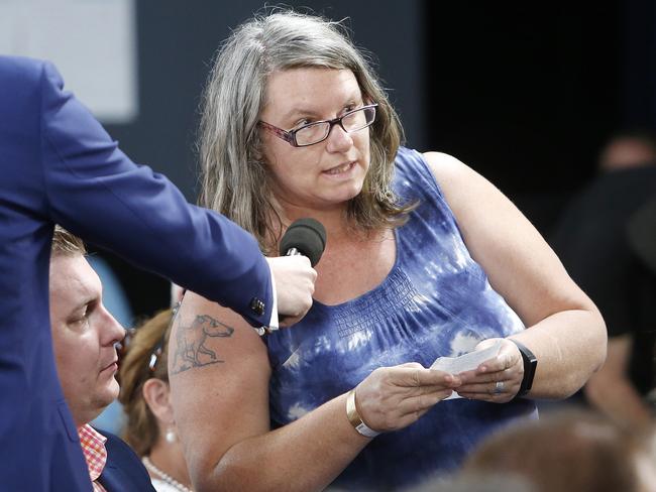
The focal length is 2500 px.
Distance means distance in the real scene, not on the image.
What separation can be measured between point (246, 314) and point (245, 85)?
1.02m

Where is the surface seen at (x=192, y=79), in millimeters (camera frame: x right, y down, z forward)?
(-533, -656, 9820)

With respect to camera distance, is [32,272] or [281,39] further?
[281,39]

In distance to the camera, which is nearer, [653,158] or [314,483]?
[314,483]

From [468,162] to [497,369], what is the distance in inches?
319

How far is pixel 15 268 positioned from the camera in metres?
3.68

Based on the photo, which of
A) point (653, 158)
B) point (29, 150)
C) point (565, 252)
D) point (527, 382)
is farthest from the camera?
point (653, 158)

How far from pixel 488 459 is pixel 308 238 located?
2165 mm

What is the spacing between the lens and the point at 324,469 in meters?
4.66

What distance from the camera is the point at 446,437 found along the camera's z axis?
15.9ft

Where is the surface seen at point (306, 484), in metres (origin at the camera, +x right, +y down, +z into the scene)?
(-0.04, 0.45, 4.70)

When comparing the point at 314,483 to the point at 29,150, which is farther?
the point at 314,483

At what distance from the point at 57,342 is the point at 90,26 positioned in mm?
5476

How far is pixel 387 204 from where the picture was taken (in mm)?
5109

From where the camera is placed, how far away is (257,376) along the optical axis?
480 cm

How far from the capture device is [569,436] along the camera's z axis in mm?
2297

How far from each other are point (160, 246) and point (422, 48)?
7.00 metres

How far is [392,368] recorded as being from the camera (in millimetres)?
4457

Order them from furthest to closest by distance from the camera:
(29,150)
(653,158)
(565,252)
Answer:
(653,158) → (565,252) → (29,150)

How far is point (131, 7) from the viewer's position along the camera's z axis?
9.73m

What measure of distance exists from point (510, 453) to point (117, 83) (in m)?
7.49

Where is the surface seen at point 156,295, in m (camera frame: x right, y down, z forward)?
(-0.66, 0.19, 9.65)

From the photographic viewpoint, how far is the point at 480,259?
5.13 m
